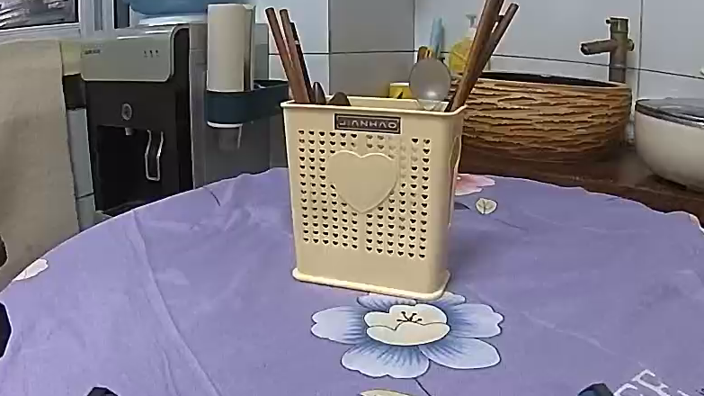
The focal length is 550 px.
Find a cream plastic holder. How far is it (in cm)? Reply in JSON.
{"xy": [374, 166], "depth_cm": 42.6}
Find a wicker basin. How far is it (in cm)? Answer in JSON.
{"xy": [554, 118], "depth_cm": 88.6}
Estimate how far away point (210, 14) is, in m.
0.942
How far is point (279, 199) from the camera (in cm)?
68.9
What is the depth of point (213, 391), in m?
0.329
